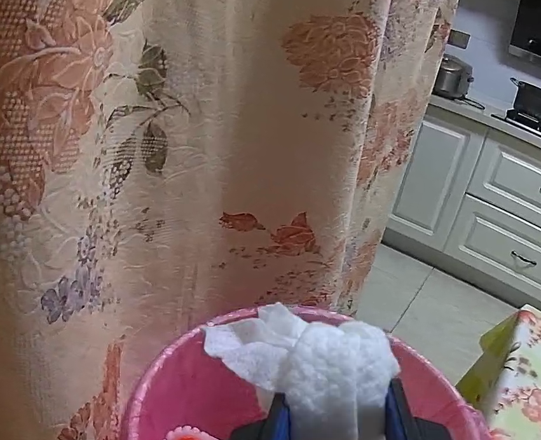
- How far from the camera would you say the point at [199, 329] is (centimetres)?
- 28.1 centimetres
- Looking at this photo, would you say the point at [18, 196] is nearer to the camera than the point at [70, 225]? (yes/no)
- Yes
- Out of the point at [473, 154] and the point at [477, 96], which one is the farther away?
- The point at [477, 96]
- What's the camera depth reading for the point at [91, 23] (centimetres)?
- 12.4 centimetres
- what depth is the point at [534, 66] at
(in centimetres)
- 164.4 centimetres
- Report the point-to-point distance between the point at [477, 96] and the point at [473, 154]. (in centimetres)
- 52.4 centimetres
